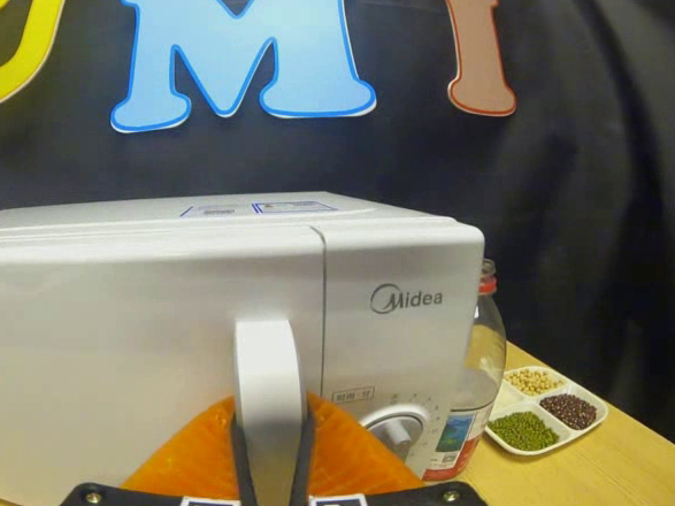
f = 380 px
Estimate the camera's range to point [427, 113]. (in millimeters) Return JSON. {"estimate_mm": 485}
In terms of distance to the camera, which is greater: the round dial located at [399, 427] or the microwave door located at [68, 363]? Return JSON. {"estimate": "round dial"}
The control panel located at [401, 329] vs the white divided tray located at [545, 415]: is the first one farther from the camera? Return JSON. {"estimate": false}
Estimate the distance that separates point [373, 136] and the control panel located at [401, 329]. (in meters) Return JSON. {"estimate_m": 0.389}
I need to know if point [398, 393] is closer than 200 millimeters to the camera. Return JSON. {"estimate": true}
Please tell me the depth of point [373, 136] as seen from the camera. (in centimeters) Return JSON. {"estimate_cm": 47.3}
